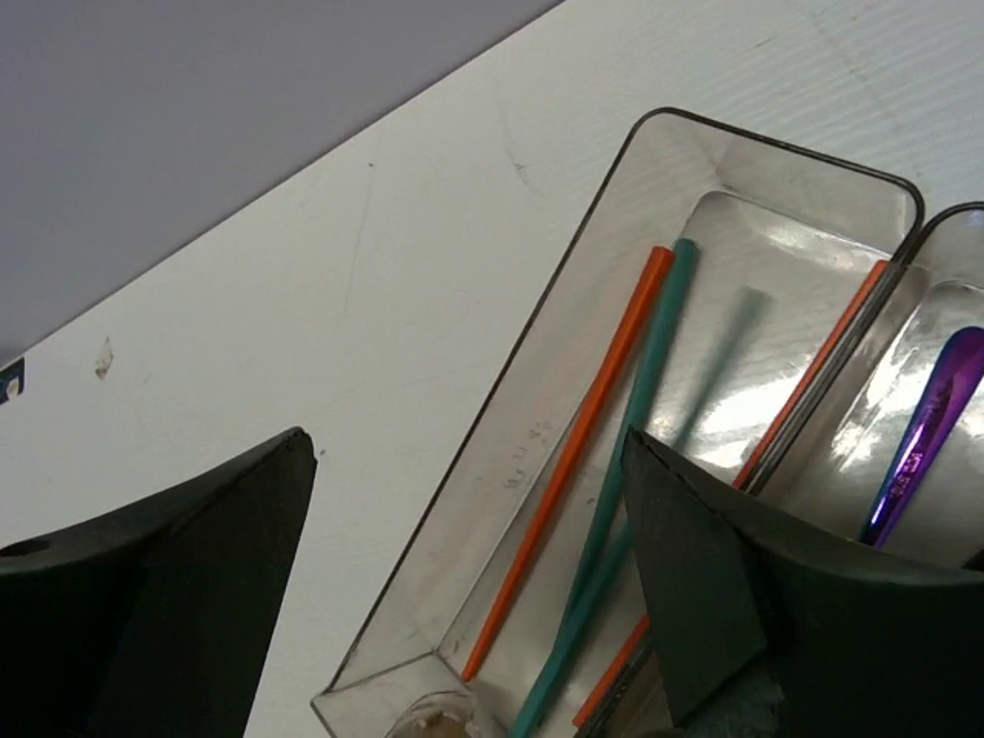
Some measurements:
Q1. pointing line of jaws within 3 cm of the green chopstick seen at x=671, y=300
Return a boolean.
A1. false

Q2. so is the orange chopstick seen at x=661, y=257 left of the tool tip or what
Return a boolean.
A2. false

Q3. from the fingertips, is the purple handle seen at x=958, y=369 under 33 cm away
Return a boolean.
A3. true

